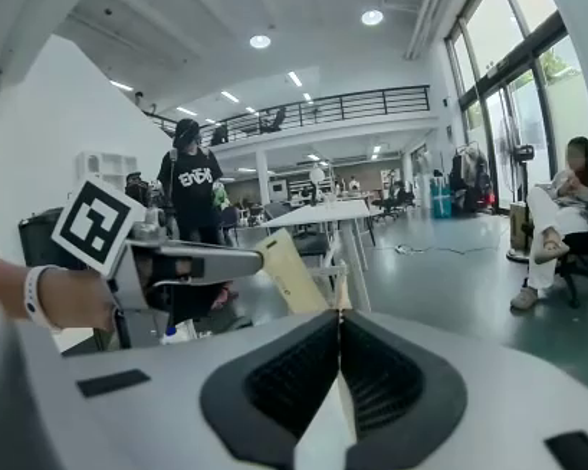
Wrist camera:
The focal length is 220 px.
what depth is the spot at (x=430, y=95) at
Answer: Looks like 4.37 m.
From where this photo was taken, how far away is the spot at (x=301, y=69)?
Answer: Depth: 5.49 m.
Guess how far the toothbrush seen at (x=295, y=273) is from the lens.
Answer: 0.26 m from the camera.
